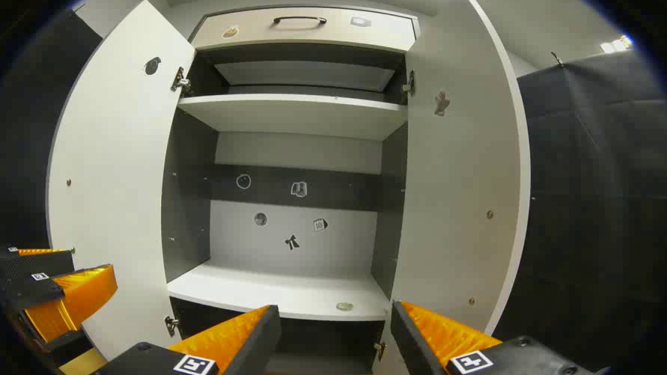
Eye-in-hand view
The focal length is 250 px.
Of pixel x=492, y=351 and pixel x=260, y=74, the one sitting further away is pixel x=260, y=74.
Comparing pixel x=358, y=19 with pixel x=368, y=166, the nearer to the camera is pixel x=358, y=19.
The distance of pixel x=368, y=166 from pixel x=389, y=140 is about 12 cm.
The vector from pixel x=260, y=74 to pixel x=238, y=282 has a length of 63 cm.
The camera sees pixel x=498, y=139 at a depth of 18 cm.
